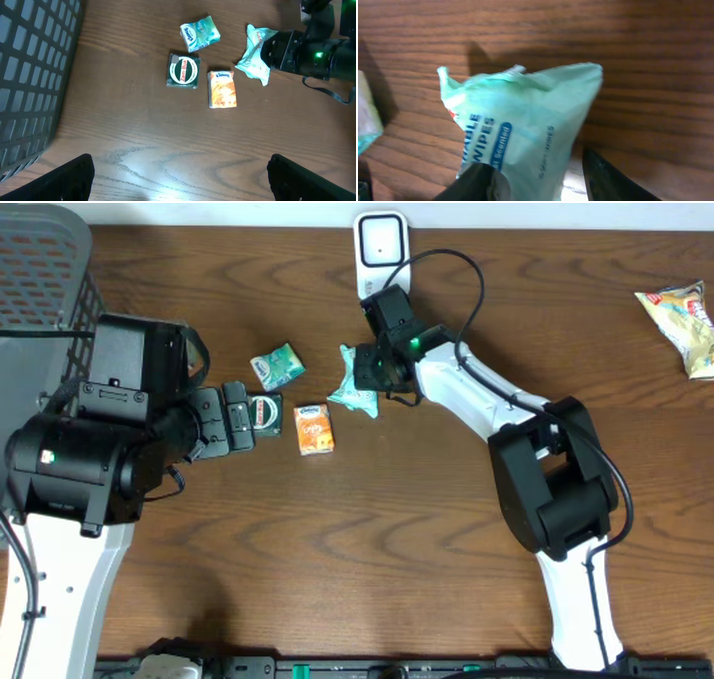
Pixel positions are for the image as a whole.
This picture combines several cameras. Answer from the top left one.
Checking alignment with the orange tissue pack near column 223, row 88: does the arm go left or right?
Right
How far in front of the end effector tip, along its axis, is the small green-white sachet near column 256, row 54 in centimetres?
Around 32 cm
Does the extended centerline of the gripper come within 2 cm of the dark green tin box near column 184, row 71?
No
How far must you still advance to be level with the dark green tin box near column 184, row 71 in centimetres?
Around 28 cm
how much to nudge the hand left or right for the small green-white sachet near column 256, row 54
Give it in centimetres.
Right by 16 cm
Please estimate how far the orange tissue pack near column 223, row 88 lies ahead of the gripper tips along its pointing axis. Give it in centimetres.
Around 26 cm
